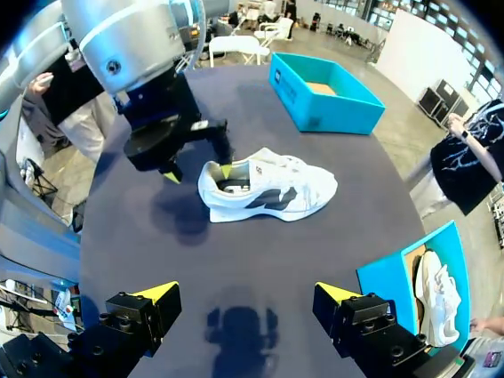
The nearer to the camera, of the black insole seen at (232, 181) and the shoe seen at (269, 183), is the shoe.
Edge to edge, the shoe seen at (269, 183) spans 5 in.
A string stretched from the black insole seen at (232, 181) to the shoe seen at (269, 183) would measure 4 in.
